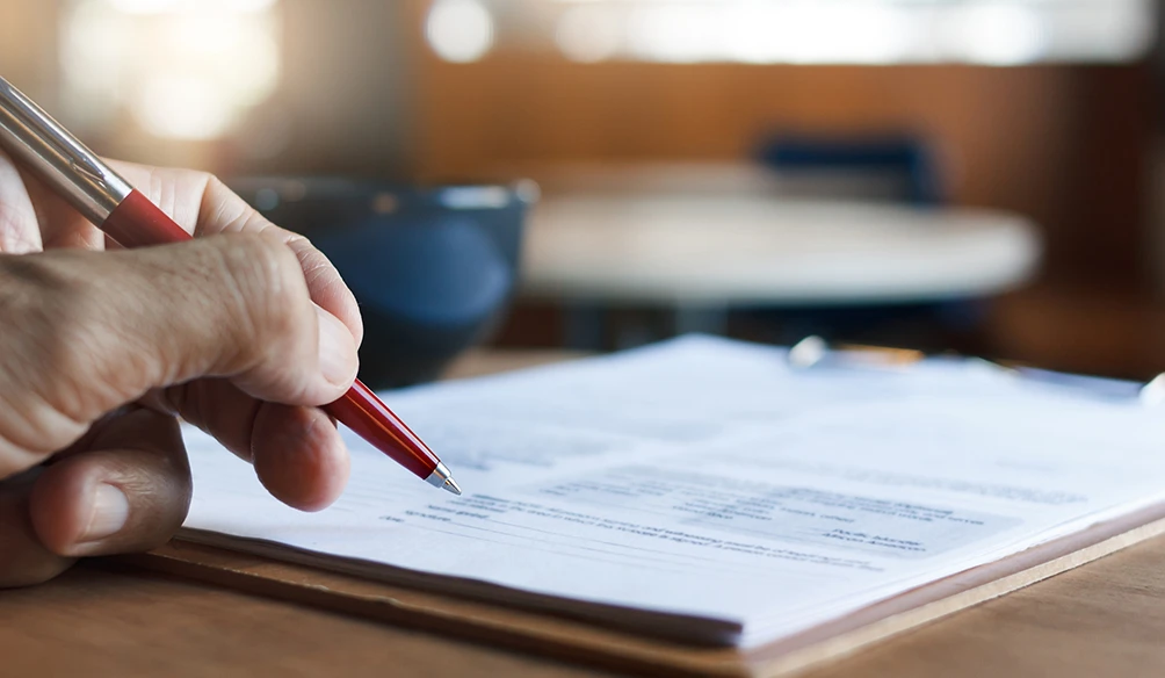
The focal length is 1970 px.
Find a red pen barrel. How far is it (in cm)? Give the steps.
Pixel: (345, 409)
Endpoints: (118, 204), (431, 471)
Span in pixels = √((431 − 118)² + (471 − 204)²) = 411 px
Real span ≈ 6.3 cm
Distance from the camera = focal length × real span ÷ span in pixels = 1970 × 6.3 ÷ 411 = 30.2 cm
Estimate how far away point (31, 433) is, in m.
0.265
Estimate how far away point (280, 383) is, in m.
0.276
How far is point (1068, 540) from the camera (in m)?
0.313
